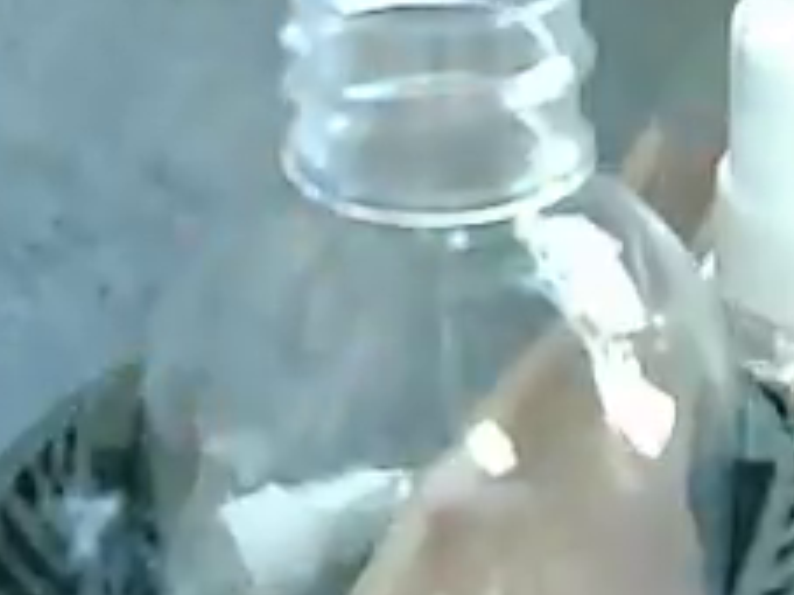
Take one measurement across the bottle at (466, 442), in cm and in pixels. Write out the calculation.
Actual size: about 4.1 cm
Endpoints: (152, 442), (729, 442)
Size in the image = 729 - 152 = 577 px
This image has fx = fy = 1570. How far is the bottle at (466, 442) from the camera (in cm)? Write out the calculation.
Depth = focal length * actual size / size in the image = 1570 * 4.1 / 577 = 11.2 cm
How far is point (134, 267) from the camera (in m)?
0.322
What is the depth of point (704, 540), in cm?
11.2
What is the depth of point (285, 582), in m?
0.110
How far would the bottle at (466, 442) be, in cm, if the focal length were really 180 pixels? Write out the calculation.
Depth = focal length * actual size / size in the image = 180 * 4.1 / 577 = 1.3 cm
